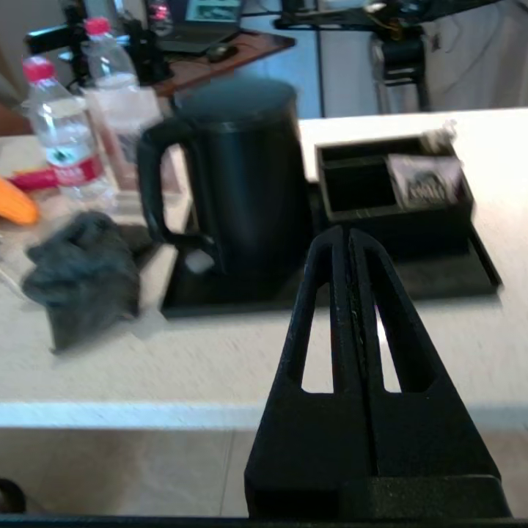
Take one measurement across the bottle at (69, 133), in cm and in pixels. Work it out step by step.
True size ~ 6.0 cm
Opposite edges: (42, 144), (88, 126)
Size in the image = sqrt((88 - 42)**2 + (144 - 126)**2) = 49 px
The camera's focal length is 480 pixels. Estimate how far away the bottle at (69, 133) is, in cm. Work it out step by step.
Depth = focal length * true size / size in the image = 480 * 6.0 / 49 = 58.8 cm
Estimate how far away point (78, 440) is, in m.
1.413
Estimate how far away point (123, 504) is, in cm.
124.8
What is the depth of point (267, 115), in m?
0.451
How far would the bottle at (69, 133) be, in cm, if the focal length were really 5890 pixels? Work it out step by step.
Depth = focal length * true size / size in the image = 5890 * 6.0 / 49 = 721.2 cm
